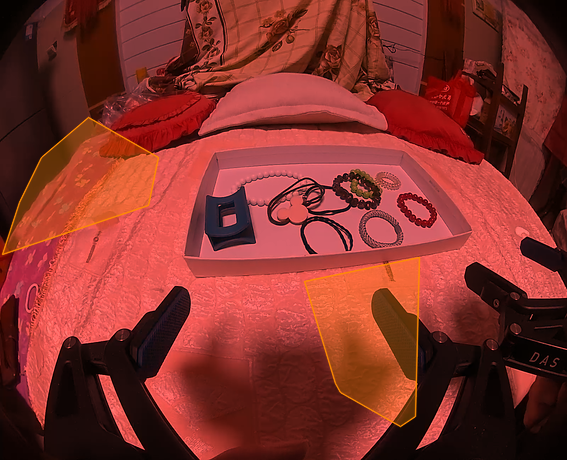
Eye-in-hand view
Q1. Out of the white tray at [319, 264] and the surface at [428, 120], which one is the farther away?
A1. the surface at [428, 120]

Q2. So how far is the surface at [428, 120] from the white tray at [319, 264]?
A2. approx. 0.542 metres

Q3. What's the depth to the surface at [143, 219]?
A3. approx. 0.259 metres

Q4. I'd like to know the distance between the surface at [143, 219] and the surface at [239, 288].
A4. approx. 0.178 metres

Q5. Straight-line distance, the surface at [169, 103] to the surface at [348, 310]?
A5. approx. 0.595 metres

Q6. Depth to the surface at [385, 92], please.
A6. approx. 0.535 metres

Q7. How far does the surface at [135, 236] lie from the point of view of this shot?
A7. approx. 0.239 metres

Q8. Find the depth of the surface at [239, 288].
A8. approx. 0.196 metres

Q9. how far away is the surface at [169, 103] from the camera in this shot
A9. approx. 0.440 metres

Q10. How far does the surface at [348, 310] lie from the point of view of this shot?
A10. approx. 0.179 metres

